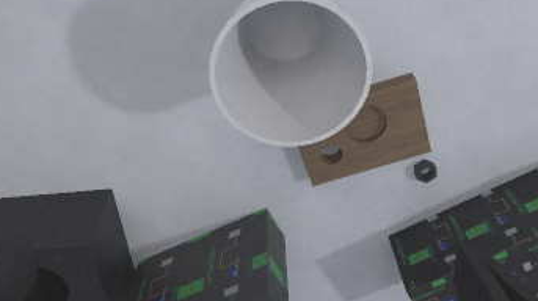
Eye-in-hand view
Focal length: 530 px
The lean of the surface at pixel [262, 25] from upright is 90°.
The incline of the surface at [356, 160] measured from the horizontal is 0°.
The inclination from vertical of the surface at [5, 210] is 0°.
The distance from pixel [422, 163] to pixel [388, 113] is 0.062 meters.
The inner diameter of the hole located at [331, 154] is 0.017 meters.
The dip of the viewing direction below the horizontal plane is 59°.
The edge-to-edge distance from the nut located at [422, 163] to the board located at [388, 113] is 0.014 meters.
